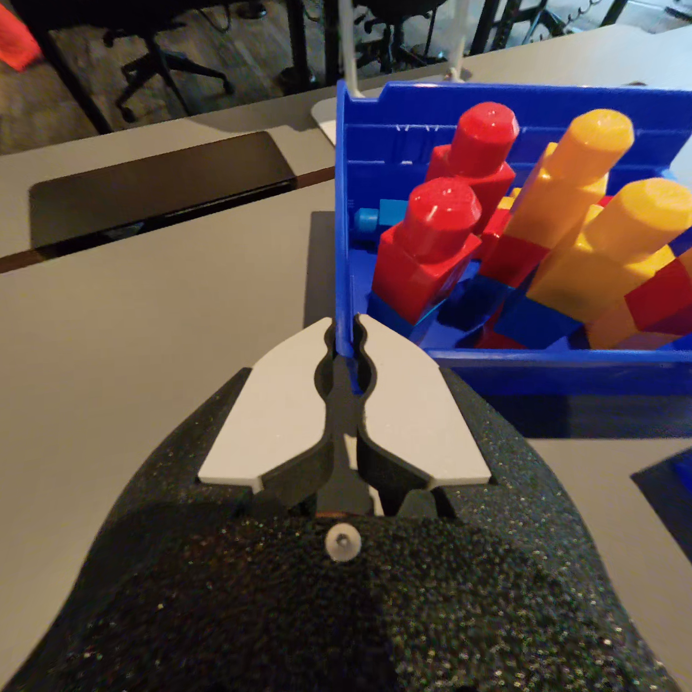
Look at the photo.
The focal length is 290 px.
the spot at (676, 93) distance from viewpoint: 8 in.
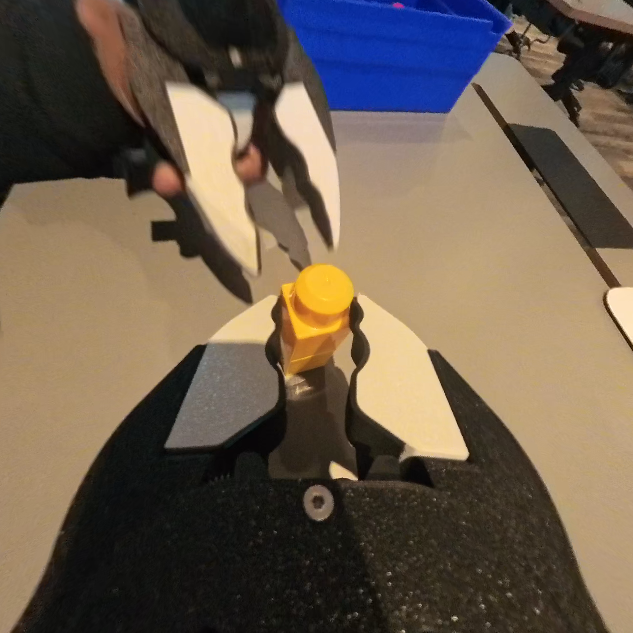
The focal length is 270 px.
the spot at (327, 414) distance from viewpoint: 7 in.
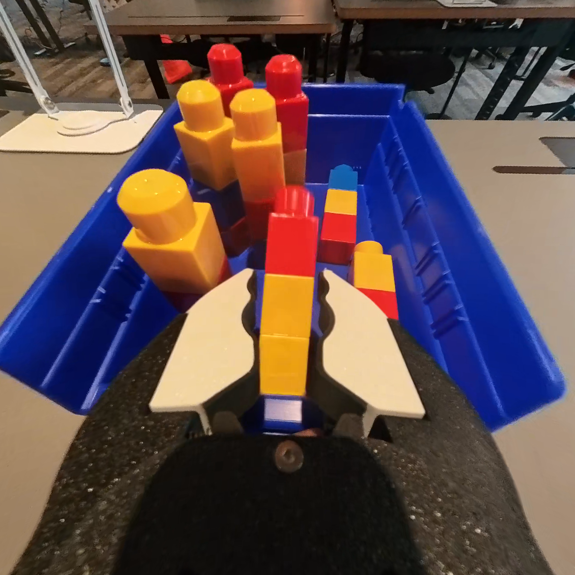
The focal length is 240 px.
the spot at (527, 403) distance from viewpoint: 4 in.
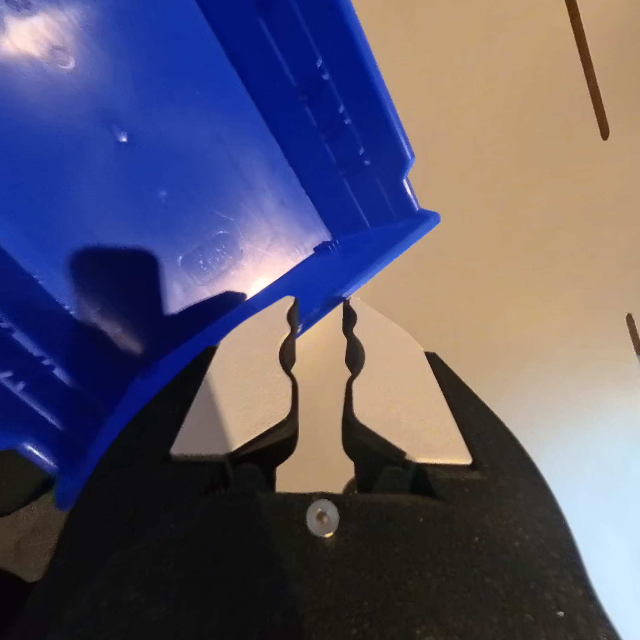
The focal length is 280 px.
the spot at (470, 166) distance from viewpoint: 11 in.
